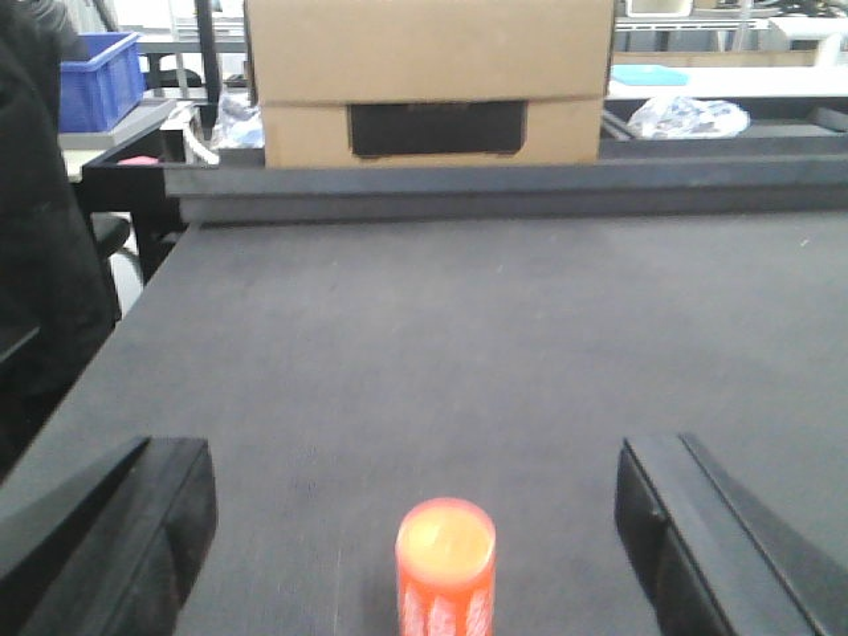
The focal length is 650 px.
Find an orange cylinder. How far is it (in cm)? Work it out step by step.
Location: (447, 571)
Edges: (396, 567), (494, 567)
Size in the image = 494 - 396 = 98 px
Real size ≈ 4.4 cm
Distance from the camera = focal length · real size / size in the image = 650 · 4.4 / 98 = 29.2 cm
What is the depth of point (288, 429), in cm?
50.2
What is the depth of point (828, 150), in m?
1.11
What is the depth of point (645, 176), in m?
0.88
